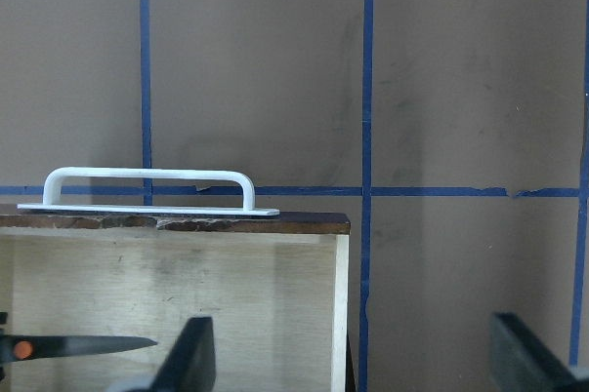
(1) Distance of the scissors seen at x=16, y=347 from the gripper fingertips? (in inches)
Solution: approximately 9.1 in
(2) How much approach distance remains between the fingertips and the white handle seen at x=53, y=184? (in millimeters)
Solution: approximately 202 mm
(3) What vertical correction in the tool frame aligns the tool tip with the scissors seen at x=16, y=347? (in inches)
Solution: down: 2.6 in
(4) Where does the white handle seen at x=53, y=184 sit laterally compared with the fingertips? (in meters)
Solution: left: 0.220 m
